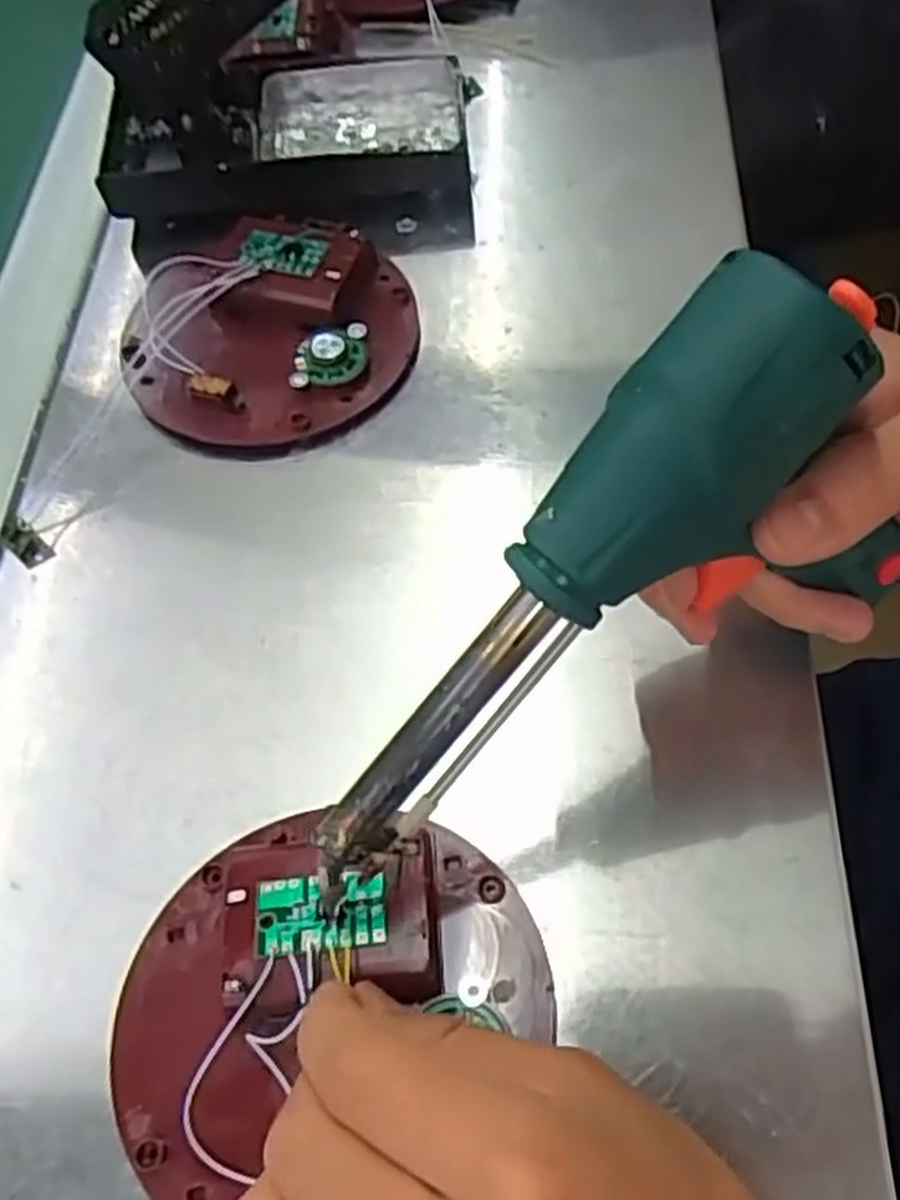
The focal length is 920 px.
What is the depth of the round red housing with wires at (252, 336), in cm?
38.0
